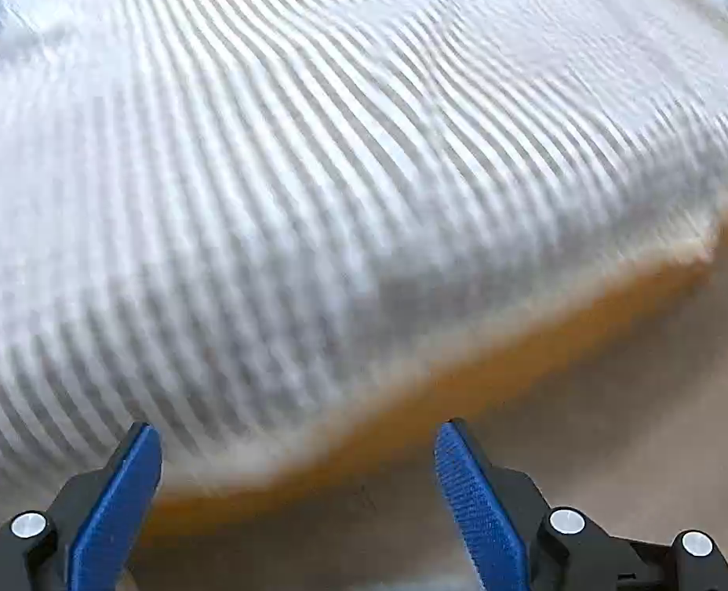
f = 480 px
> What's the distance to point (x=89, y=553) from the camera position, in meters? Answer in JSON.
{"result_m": 0.063}
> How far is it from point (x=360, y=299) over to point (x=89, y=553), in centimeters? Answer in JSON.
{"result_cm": 14.4}
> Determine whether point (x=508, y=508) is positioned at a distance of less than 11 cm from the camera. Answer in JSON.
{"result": true}
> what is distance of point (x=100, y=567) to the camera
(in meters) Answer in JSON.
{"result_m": 0.067}
